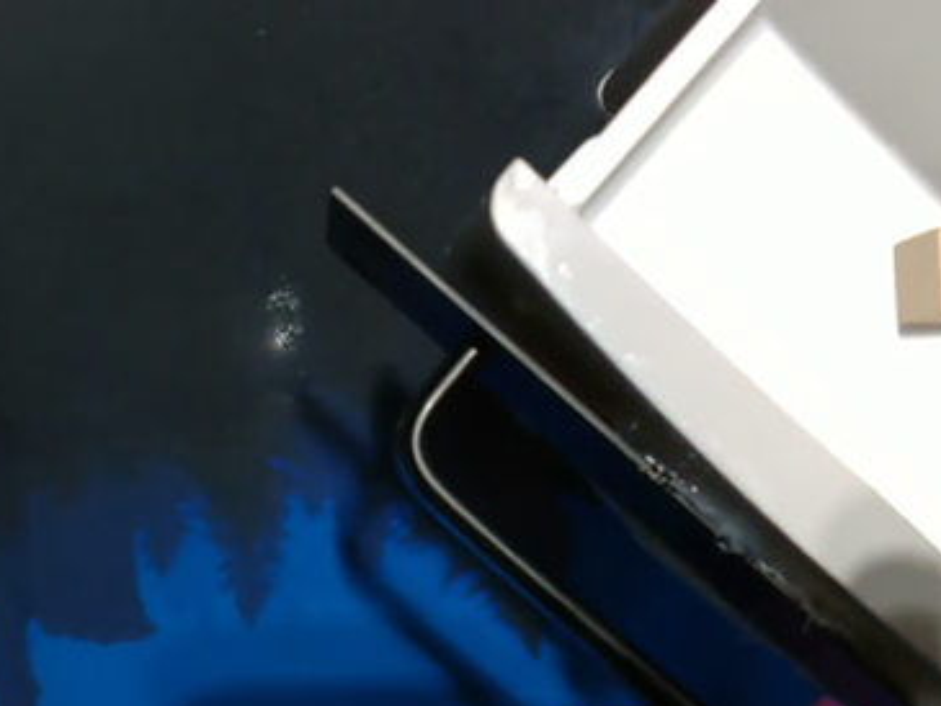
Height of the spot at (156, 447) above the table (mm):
0
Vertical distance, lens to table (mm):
360
